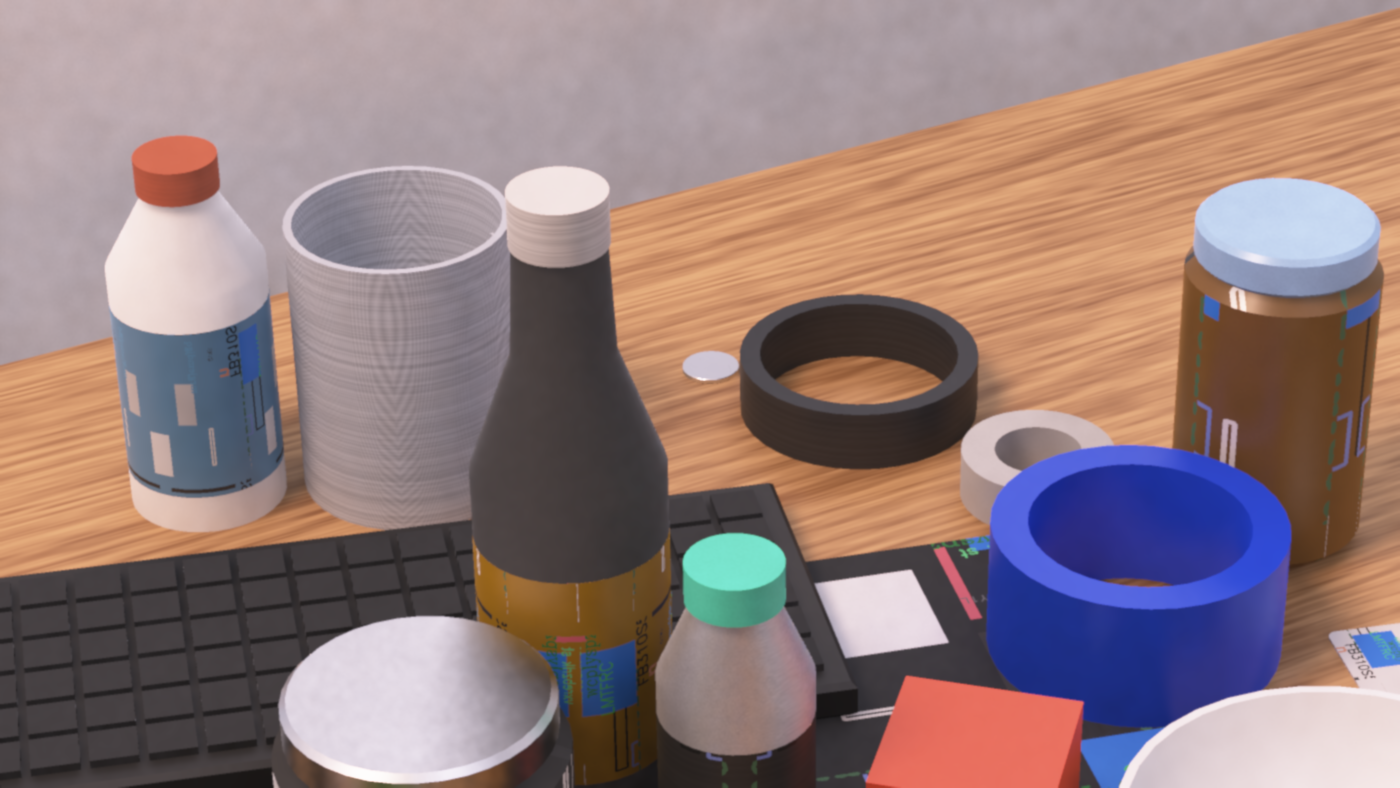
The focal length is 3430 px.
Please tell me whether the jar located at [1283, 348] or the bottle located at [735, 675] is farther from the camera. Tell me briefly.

My answer is the jar.

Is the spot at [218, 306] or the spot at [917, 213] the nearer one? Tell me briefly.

It's the spot at [218, 306].

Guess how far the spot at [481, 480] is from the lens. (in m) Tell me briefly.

The spot at [481, 480] sits about 1.02 m away.

